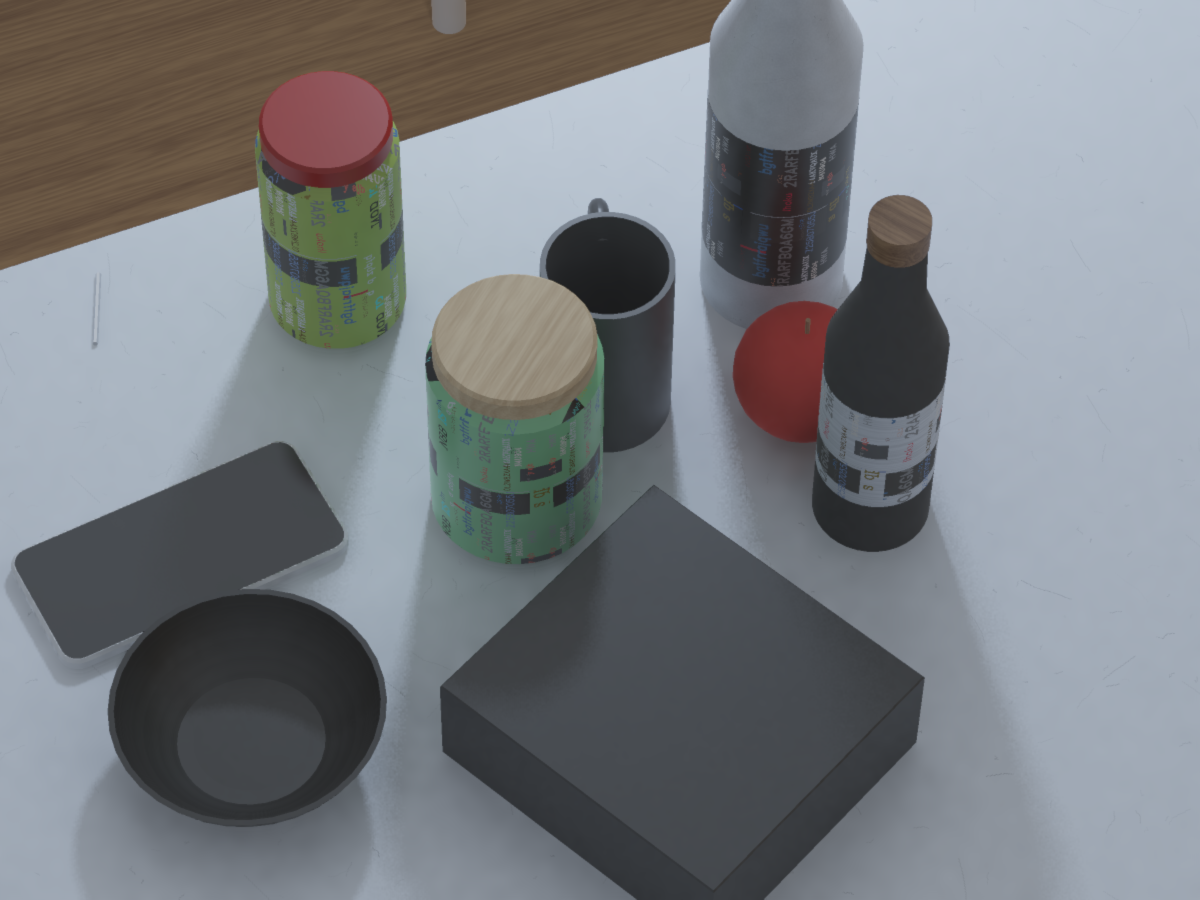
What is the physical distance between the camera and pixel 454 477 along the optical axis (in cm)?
208.7

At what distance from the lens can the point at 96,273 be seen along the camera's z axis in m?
2.24

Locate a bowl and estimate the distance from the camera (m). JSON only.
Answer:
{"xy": [247, 707], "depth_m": 2.080}

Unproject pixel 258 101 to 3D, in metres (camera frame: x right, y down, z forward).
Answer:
(-0.278, -0.283, 3.444)

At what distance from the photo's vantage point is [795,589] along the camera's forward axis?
6.740 feet

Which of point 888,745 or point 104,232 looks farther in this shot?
point 104,232

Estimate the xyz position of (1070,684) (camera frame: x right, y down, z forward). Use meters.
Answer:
(0.233, 0.116, 2.096)

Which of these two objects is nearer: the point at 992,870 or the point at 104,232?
the point at 992,870

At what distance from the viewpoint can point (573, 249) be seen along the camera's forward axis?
2.13 meters

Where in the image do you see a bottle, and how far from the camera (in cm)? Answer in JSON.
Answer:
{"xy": [882, 389], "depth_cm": 202.9}

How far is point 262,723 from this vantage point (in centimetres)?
207.4

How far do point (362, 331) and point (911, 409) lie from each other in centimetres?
31.6

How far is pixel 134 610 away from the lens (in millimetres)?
2107

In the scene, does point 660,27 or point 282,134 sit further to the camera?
point 660,27

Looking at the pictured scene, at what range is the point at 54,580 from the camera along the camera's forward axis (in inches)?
83.35

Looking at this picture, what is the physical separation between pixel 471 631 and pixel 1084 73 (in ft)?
1.62

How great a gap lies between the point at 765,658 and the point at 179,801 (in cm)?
28.9

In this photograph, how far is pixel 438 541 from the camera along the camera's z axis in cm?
214.3

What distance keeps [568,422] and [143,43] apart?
4.967 ft
